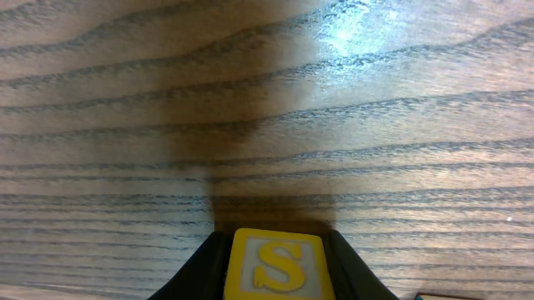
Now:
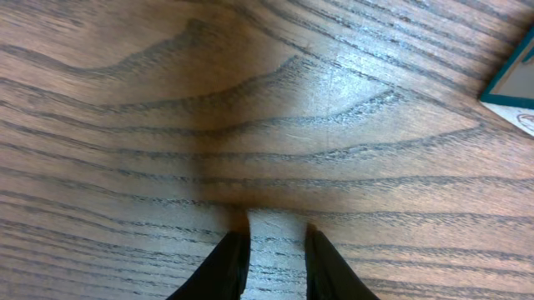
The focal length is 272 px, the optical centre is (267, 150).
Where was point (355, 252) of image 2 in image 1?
[276, 167]
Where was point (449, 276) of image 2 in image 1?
[393, 180]
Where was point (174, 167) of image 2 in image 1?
[43, 95]
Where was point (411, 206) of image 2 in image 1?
[327, 100]
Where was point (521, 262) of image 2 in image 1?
[475, 152]
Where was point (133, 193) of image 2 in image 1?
[11, 133]
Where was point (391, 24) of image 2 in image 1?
out of view
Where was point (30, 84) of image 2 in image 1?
out of view
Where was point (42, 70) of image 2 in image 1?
out of view
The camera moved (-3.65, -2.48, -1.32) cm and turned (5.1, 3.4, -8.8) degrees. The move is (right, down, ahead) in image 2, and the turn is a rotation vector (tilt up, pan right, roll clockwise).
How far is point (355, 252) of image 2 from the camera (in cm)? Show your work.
Match in image 1: (276, 167)
Lens distortion: small
Corrected for the turn = (276, 167) rotated by (-5.1, -3.4, 8.8) degrees = (255, 191)
Disparity in x = 255 - 355 = -100 px
Pixels from centre = 255 - 267 = -12 px
Depth = (focal length · move right - pixels from centre · move ahead) / disparity = (272 · (-3.65) - (-12) · (-1.32)) / (-100) = (-992.8 - 15.84) / (-100) = -1008.64 / (-100) = 10.1 cm
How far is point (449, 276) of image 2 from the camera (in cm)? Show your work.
Match in image 1: (393, 180)
Lens distortion: small
Corrected for the turn = (393, 180) rotated by (-5.1, -3.4, 8.8) degrees = (368, 221)
Disparity in x = 368 - 449 = -81 px
Pixels from centre = 368 - 267 = 101 px
Depth = (focal length · move right - pixels from centre · move ahead) / disparity = (272 · (-3.65) - 101 · (-1.32)) / (-81) = (-992.8 - (-133.32)) / (-81) = -859.48 / (-81) = 10.6 cm
